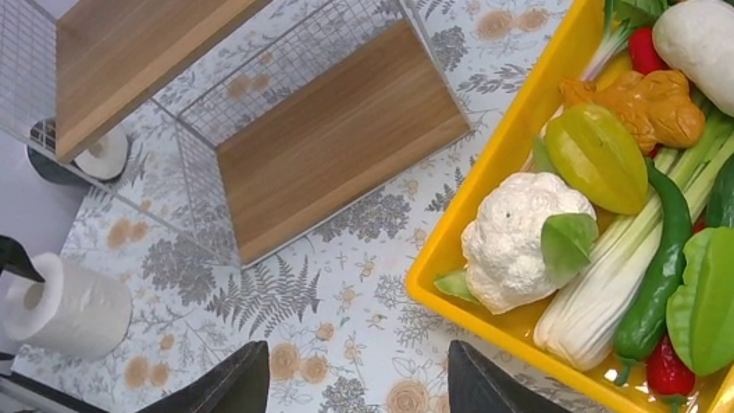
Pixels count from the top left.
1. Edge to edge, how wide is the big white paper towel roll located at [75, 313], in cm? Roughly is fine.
14 cm
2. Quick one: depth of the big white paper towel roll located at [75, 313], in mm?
632 mm
